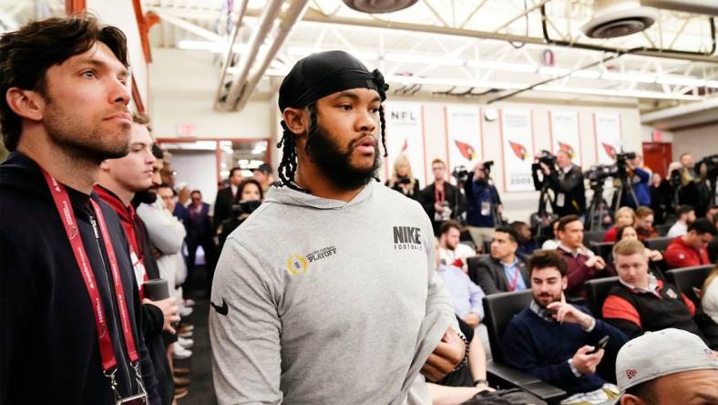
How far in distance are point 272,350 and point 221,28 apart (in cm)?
666

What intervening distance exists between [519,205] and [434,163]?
463 cm

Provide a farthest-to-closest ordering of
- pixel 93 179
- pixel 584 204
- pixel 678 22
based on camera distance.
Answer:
pixel 678 22
pixel 584 204
pixel 93 179

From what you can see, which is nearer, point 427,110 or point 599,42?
point 599,42

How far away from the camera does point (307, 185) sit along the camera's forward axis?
3.21 ft

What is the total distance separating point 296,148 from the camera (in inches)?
40.1

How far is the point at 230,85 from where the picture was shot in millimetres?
7297

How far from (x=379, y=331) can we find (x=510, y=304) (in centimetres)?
185

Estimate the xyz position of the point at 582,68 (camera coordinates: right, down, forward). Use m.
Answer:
(3.82, -2.28, 7.71)

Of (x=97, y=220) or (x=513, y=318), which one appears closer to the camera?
(x=97, y=220)

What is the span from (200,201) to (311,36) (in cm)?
354

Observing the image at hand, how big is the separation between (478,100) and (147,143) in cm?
832

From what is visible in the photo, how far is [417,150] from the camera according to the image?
8617mm

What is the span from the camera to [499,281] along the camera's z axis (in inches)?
135

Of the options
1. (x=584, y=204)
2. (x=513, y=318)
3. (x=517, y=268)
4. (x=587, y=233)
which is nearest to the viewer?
(x=513, y=318)

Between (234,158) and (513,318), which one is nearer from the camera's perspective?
(513,318)

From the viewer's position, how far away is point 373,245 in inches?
35.7

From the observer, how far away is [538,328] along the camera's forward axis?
2.29 metres

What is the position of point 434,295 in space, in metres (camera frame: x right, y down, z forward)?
(0.18, 0.22, 1.06)

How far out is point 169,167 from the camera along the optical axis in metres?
3.55

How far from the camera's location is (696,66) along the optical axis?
10375 millimetres

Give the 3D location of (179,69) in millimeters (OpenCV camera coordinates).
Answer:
(-3167, -2345, 7988)

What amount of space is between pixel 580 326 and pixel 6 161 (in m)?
2.41
